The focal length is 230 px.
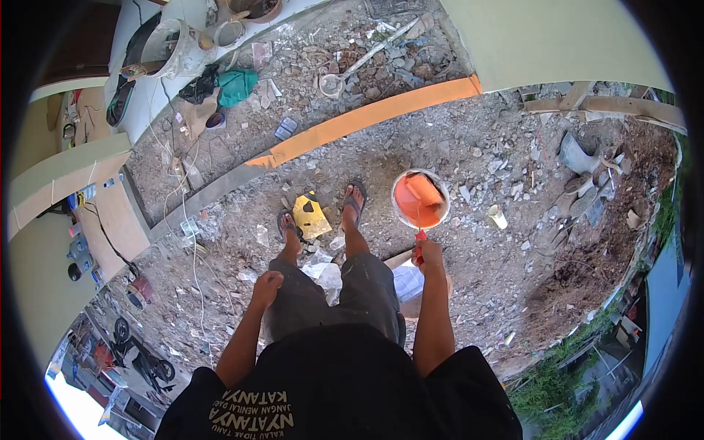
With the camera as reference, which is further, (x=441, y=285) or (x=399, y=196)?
(x=399, y=196)

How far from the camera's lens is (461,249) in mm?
1240

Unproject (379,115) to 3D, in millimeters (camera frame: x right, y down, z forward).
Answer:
(124, -536, 1057)

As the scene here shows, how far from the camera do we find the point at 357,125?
1.087m

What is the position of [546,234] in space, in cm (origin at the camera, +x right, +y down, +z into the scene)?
(136.3, 9.4, 117.1)

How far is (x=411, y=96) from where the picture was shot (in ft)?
3.328

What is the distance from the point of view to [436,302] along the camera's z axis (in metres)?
0.475

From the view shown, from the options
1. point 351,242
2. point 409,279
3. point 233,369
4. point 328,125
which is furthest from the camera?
point 409,279

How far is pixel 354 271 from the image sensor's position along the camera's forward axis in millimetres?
739

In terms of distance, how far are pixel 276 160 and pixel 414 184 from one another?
0.718 m

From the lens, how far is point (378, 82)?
3.381 feet

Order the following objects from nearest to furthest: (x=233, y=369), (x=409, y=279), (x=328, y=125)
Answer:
1. (x=233, y=369)
2. (x=328, y=125)
3. (x=409, y=279)

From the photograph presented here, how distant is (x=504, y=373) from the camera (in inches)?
91.82

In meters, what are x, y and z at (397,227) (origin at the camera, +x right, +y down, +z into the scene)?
(0.240, 0.033, 1.246)

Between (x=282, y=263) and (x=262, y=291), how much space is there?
0.239m

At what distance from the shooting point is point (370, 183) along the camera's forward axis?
1.184 m

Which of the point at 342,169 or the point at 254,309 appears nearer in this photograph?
the point at 254,309

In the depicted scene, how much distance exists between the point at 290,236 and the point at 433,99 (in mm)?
1057

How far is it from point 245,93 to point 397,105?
82.7cm

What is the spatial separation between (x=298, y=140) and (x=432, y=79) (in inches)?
31.97

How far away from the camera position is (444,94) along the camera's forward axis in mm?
995

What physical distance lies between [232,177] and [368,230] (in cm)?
84.9
